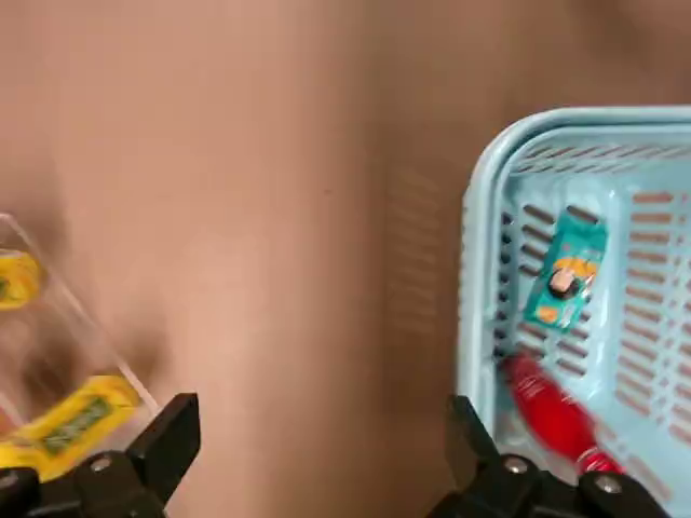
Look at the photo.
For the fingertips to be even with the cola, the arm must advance 219 mm.
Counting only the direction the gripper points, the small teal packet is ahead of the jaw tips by 274 mm.
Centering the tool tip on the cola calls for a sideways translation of 188 mm right.
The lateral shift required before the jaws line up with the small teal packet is 224 mm right.
